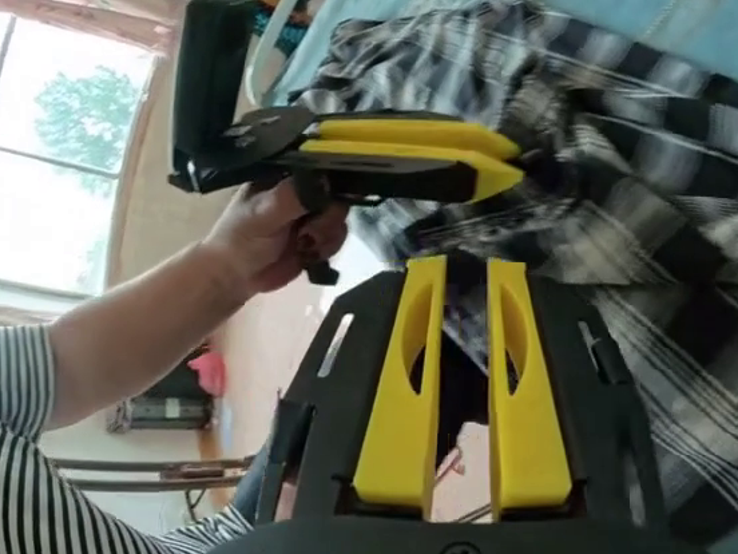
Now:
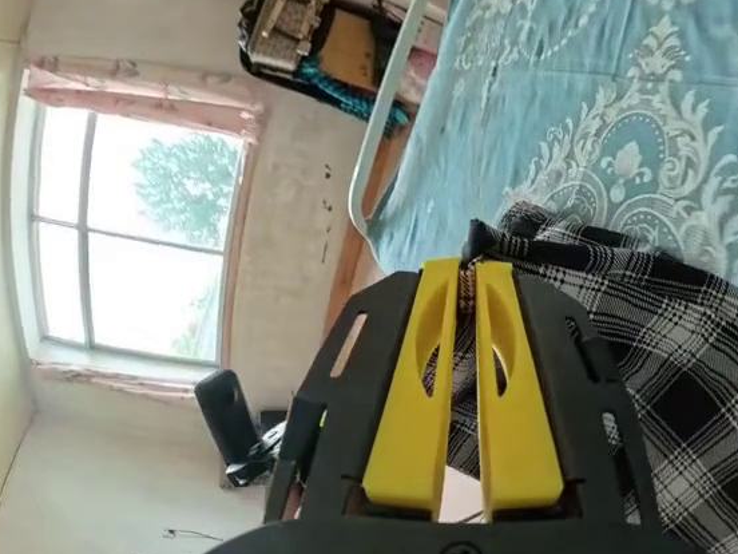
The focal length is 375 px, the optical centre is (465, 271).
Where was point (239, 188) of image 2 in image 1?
[143, 105]
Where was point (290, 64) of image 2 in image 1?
out of view
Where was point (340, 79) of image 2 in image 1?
out of view
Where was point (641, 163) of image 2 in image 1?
out of view
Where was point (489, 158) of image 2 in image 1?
[373, 14]
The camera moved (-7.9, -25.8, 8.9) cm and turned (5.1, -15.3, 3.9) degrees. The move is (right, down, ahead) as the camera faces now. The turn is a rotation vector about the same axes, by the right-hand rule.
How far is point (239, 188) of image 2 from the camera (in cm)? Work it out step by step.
Match in image 1: (143, 105)
Lens distortion: too large to triangulate
Depth ≈ 289.8 cm
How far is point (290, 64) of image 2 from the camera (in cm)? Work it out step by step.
Match in image 1: out of view, so can't triangulate
Depth ≈ 197.0 cm
